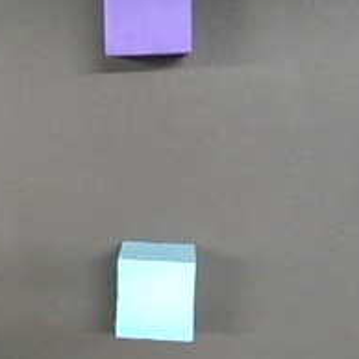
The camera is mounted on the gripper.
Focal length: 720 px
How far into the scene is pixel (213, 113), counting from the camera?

Roughly 0.581 metres.

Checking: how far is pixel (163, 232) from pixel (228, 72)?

Roughly 0.137 metres.

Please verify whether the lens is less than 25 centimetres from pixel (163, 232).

No.

